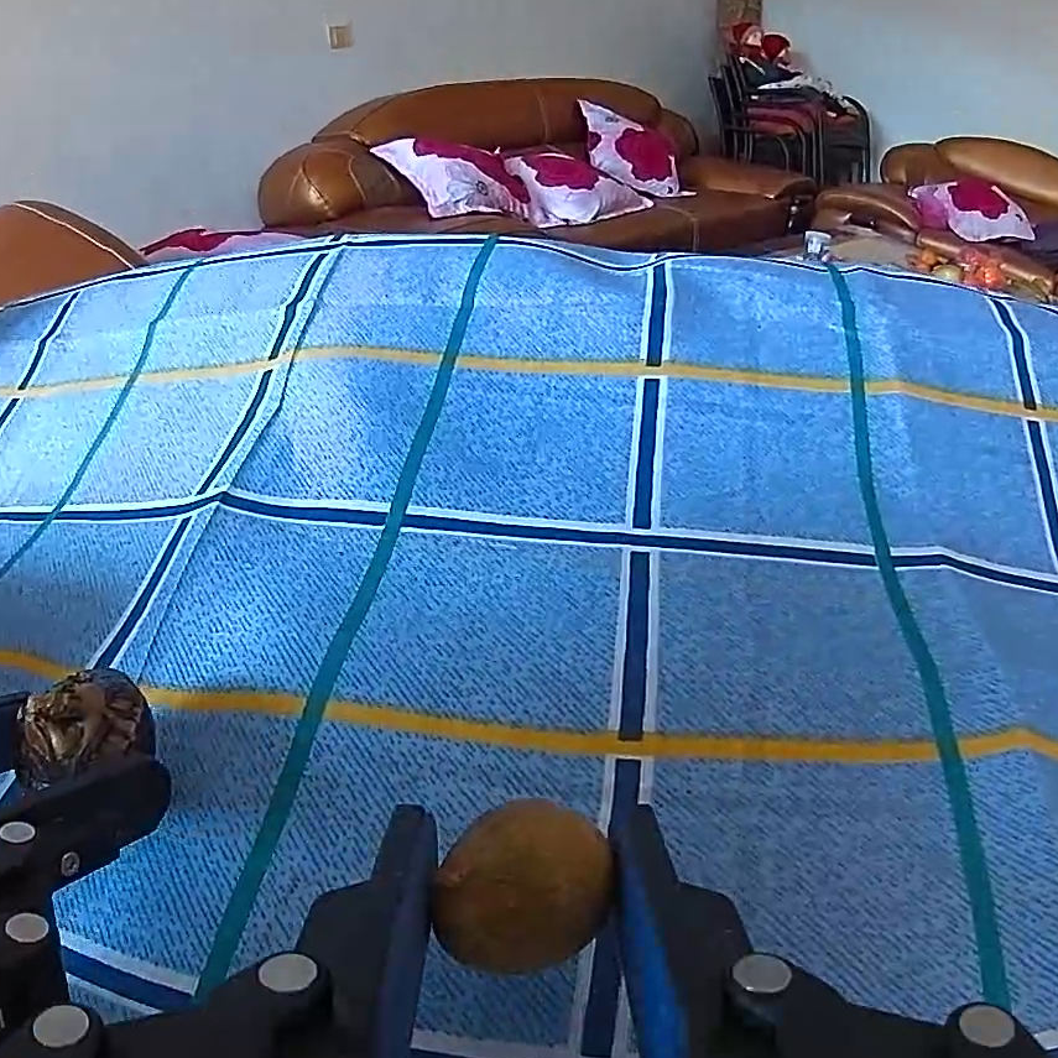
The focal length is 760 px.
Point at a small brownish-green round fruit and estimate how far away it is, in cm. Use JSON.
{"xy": [522, 892], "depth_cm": 10.4}
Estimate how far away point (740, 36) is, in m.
2.845
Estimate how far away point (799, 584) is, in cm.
21.3
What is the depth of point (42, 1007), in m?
0.081
